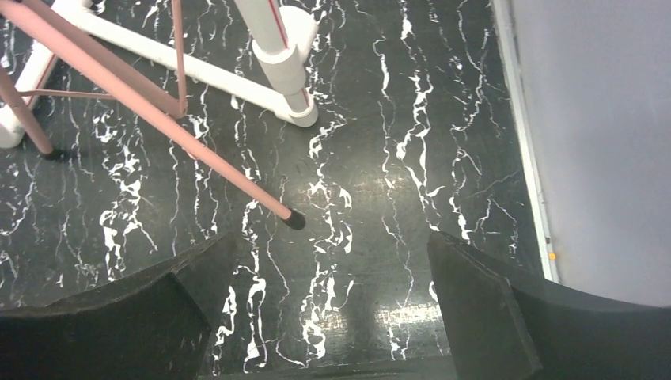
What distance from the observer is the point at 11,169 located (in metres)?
0.465

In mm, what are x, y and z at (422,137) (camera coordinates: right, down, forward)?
(107, -69, 423)

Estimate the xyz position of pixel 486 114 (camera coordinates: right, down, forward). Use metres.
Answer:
(0.184, -0.097, 0.419)

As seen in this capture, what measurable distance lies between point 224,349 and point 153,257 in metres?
0.145

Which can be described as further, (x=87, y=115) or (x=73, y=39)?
(x=87, y=115)

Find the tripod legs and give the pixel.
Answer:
[158, 119]

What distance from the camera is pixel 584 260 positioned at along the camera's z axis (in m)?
0.366

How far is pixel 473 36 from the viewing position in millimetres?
433

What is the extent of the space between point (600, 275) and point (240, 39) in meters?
0.509

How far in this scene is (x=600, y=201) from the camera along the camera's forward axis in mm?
332

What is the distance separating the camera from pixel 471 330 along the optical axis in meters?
0.103

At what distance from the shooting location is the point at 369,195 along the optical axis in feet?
1.376

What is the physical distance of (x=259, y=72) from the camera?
17.83 inches

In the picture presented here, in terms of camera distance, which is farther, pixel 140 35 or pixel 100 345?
pixel 140 35

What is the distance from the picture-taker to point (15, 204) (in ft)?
1.503

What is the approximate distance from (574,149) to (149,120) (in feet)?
1.345

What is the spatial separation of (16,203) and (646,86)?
708 mm

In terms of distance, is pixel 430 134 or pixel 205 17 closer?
pixel 430 134
